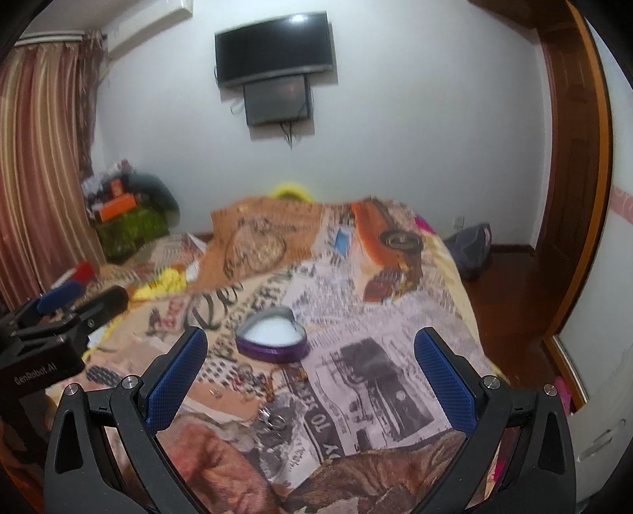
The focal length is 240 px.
**Question:** Work out how far the spot at pixel (210, 462) is from the purple heart-shaped box at (273, 338). Use millimeters.
**Answer:** 197 mm

**Question:** Report the point-to-point distance between the spot at pixel (471, 232) and the spot at pixel (344, 241). Use millimeters.
**Answer:** 1148 mm

**Question:** how much deeper in the frame is the spot at pixel (471, 232) than the spot at pixel (375, 87)
Use millimeters.
**Answer:** 190 mm

**Question:** the camera and the purple heart-shaped box at (273, 338) less than 200 mm apart? Yes or no?
**Answer:** no

**Question:** Out of the spot at pixel (156, 257) and the spot at pixel (210, 462), which is closer in?
**Answer:** the spot at pixel (210, 462)

**Question:** Which of these is closer to the viewer: the spot at pixel (316, 139) or the spot at pixel (344, 241)?
**Answer:** the spot at pixel (344, 241)

